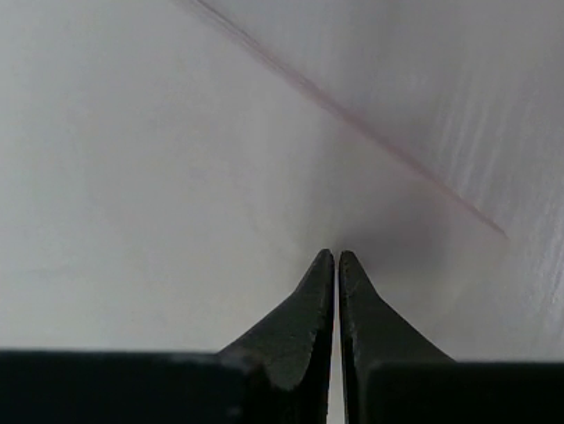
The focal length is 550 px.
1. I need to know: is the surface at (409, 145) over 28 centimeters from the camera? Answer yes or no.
No
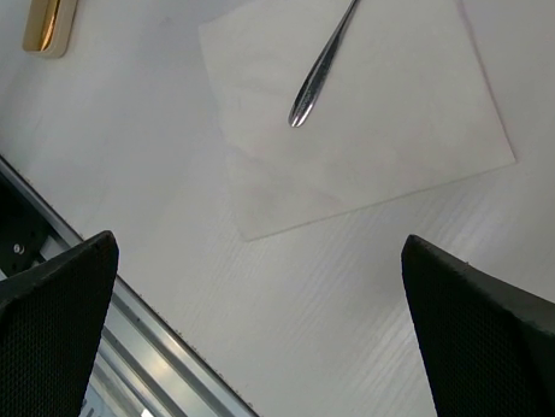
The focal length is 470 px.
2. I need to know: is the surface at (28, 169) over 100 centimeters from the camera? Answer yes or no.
No
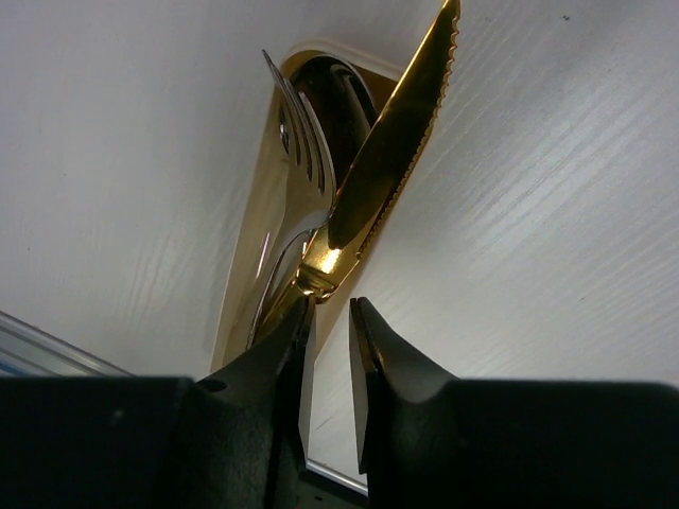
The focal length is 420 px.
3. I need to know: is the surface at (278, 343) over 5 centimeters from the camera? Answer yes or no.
Yes
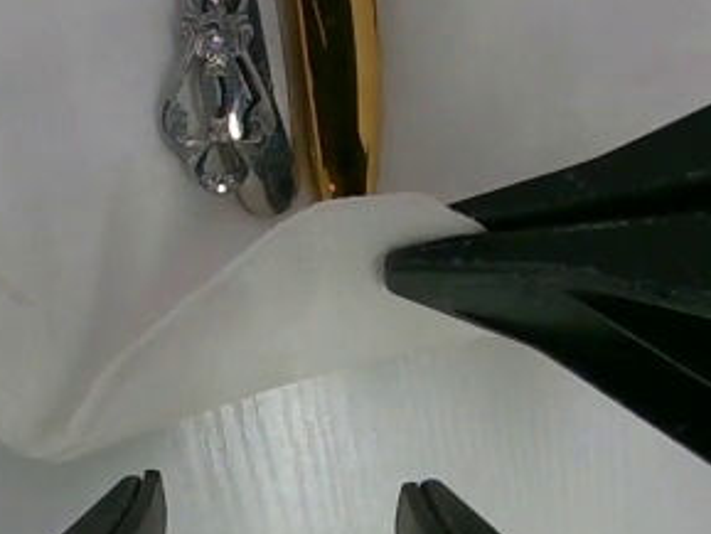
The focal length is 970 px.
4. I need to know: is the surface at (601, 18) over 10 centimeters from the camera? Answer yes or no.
Yes
